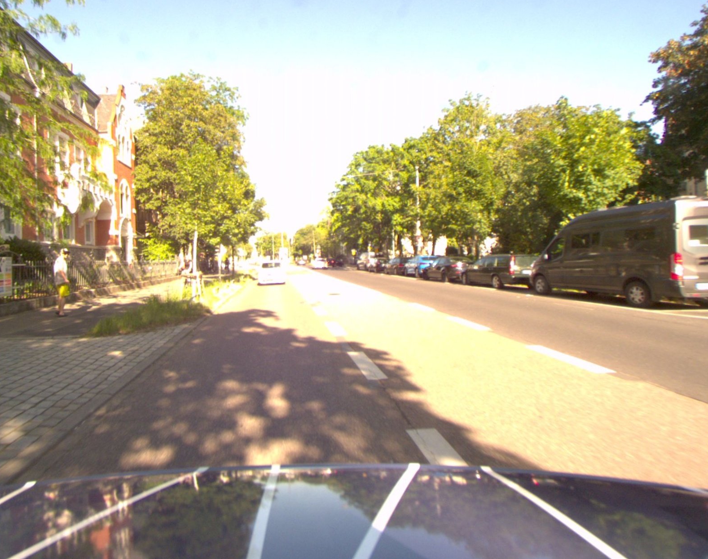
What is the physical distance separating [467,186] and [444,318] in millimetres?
17713

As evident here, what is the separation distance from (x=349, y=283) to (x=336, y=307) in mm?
9146

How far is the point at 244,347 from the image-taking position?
7.54 metres

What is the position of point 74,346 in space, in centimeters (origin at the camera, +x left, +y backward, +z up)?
(536, -697, -129)

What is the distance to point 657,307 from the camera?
1192 cm

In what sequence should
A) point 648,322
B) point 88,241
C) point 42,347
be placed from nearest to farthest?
point 42,347 < point 648,322 < point 88,241

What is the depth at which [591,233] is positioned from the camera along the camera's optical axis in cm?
1341

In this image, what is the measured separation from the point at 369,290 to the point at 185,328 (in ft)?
30.0

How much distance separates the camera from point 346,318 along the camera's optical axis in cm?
1004

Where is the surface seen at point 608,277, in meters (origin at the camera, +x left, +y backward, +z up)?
(-6.75, -12.92, 0.12)

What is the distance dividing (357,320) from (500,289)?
30.5 feet

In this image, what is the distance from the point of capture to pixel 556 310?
11.4 m

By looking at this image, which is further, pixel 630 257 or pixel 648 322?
pixel 630 257

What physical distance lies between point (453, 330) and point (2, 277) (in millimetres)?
10672

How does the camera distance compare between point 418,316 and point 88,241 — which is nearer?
point 418,316

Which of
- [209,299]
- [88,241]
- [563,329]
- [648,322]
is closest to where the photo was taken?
[563,329]

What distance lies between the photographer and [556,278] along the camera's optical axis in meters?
15.0

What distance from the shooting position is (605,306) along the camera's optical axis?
1215 cm

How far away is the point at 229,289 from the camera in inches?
733

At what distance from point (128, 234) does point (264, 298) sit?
19709mm

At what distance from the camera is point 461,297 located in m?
14.2

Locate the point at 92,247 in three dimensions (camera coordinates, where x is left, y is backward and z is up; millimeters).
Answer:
(18187, -25196, 2126)

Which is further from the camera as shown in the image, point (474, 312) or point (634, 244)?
point (634, 244)
